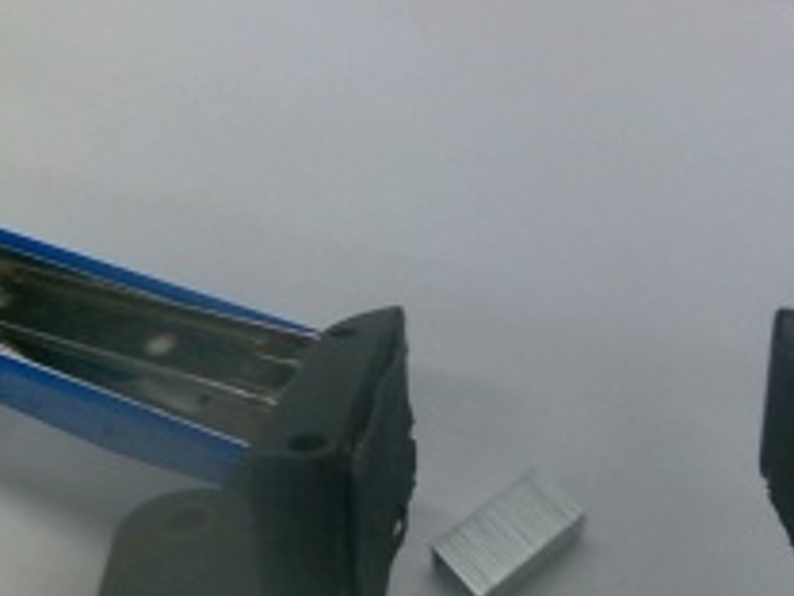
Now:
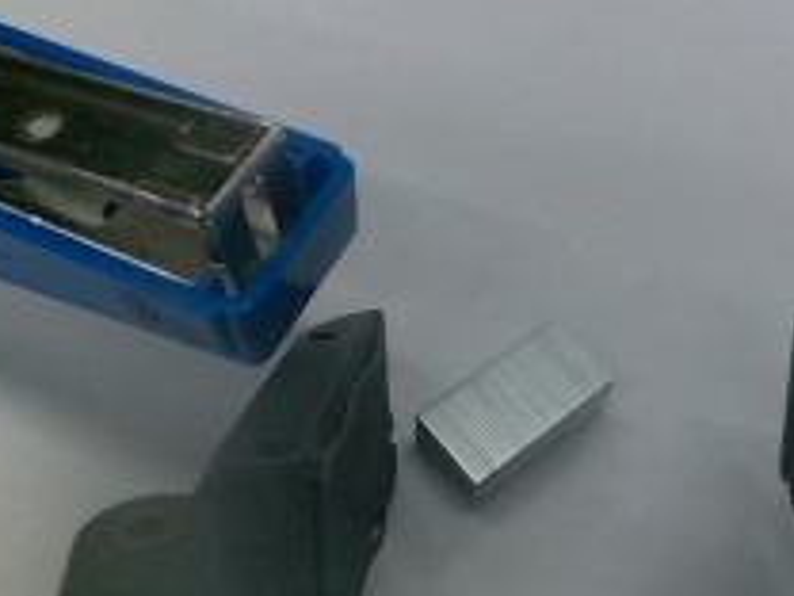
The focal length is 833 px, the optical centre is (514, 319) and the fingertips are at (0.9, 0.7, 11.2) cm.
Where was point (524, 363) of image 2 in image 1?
[515, 502]
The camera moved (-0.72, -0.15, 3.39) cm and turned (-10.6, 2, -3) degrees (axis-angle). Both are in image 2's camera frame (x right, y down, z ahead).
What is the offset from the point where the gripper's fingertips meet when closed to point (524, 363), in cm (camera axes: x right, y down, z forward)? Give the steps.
Same point in image 1: (515, 502)
Lens distortion: small
With the camera's turn undone = (515, 502) rotated by (10.6, -2, 3) degrees = (481, 344)
Shift in x = 481 - 524 = -43 px
Pixels from centre = 481 - 514 = -33 px
Depth = (focal length × move right - pixels from centre × move ahead) / shift = (833 × (-0.72) - (-33) × 3.39) / (-43) = (-599.76 - (-111.87)) / (-43) = -487.89 / (-43) = 11.3 cm
Right of the camera = (x - centre x) × depth / focal length = (524 - 514) × 11.3 / 833 = 0.1 cm
Down from the camera = (y - centre y) × depth / focal length = (363 - 319) × 11.3 / 833 = 0.6 cm
Offset = (right, down, depth) - fingertips = (0.1, 0.6, 11.3) - (0.9, 0.7, 11.2) = (-0.8, -0.1, 0.1) cm
Is that point where the fingertips would close? yes
